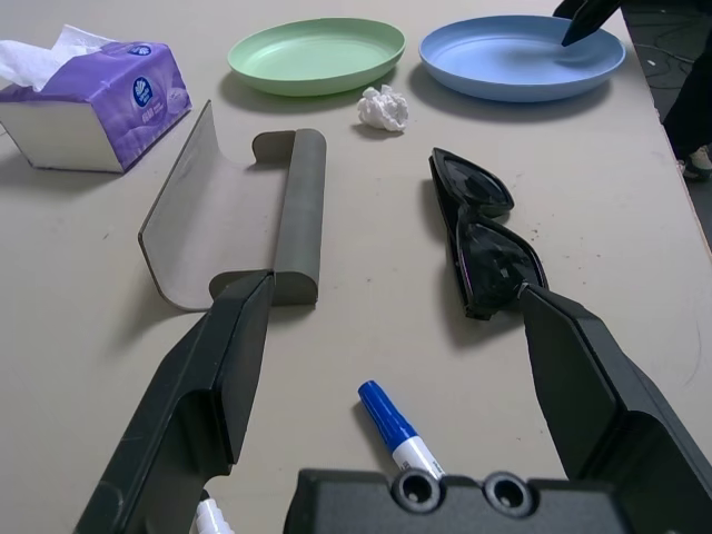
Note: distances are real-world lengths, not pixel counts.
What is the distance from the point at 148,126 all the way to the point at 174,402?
1.201 ft

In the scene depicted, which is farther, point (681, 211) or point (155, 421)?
point (681, 211)

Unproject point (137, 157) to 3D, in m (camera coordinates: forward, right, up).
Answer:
(0.366, -0.184, 0.095)

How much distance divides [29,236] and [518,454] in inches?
13.43

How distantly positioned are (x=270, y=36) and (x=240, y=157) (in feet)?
0.803

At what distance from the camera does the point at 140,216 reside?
1.042ft

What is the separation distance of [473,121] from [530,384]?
0.843 feet

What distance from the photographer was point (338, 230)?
294 mm

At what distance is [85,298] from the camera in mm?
263

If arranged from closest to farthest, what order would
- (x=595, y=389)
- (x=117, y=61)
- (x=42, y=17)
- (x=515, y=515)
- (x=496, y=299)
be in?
(x=515, y=515), (x=595, y=389), (x=496, y=299), (x=117, y=61), (x=42, y=17)

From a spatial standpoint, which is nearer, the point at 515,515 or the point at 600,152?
the point at 515,515

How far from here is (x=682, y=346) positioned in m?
0.218

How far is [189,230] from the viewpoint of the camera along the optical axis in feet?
0.920

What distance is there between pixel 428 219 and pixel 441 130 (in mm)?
121

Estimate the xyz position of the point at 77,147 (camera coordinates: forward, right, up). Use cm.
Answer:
(34.4, -22.1, 9.8)

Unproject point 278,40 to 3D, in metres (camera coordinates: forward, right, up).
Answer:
(0.526, -0.093, 0.277)

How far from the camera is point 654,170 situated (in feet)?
1.052

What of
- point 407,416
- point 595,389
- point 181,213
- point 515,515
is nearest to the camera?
point 515,515

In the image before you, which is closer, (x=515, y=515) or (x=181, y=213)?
(x=515, y=515)

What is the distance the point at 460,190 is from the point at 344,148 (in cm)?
12.5

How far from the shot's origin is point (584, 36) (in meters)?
0.459

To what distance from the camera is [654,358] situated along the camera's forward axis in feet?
0.703

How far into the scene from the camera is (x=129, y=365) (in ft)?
0.751
